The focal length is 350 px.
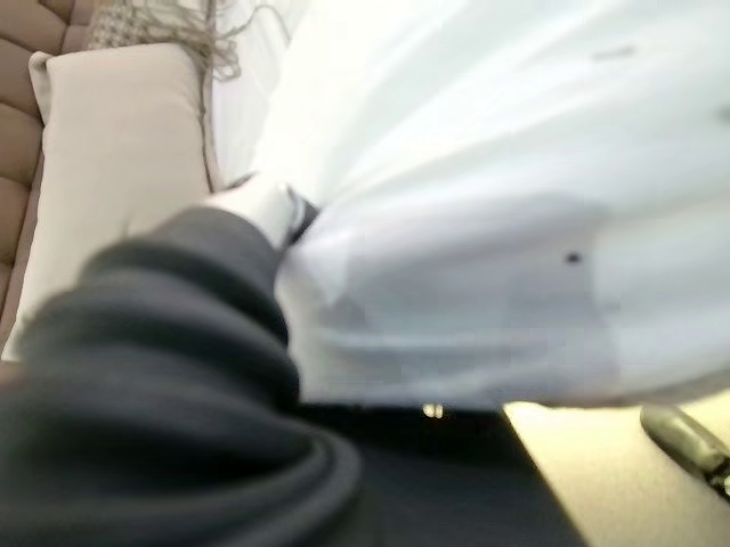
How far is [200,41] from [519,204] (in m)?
0.976

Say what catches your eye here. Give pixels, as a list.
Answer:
- white cloth [479,205]

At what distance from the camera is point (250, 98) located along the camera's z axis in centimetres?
72.9

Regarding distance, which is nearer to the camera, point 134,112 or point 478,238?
point 478,238

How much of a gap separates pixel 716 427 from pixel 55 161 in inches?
47.83

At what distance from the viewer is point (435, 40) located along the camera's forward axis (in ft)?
0.366

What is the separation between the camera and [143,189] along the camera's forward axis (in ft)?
2.249

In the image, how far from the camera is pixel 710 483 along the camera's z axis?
0.509 metres

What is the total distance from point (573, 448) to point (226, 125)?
2.857 feet

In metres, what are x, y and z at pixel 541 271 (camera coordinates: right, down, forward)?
(0.047, 0.005, 0.085)

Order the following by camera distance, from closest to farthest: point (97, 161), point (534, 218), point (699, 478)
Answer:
point (534, 218), point (699, 478), point (97, 161)

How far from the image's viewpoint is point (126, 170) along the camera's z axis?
0.702 meters

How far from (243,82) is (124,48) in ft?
1.111

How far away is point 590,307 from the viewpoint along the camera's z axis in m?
0.086

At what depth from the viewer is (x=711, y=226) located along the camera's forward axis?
0.077 metres

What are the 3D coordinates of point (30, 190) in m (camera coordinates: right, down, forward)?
(-0.671, -0.130, 0.791)

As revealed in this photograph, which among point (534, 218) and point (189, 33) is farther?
point (189, 33)

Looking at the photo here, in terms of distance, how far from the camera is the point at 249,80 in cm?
74.6
